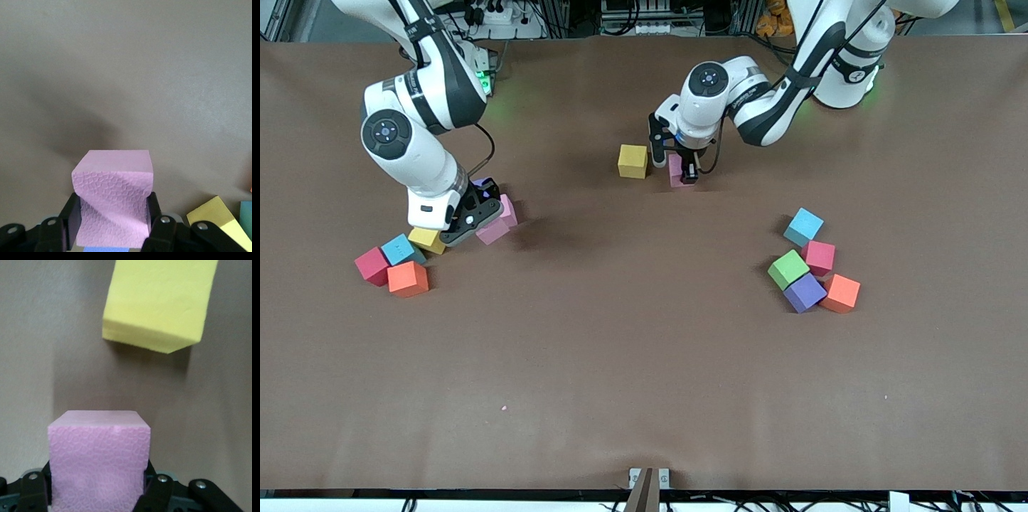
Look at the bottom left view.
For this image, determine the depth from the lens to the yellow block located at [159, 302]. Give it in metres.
Estimated at 0.119 metres.
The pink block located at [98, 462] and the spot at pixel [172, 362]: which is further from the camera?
The spot at pixel [172, 362].
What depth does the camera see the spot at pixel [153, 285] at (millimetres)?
Depth: 118 millimetres.
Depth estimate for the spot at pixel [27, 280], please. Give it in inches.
It's roughly 6.4 inches from the lens.
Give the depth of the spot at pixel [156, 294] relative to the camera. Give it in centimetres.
Its depth is about 11.9 centimetres.
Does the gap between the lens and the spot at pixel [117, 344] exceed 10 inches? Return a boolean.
False
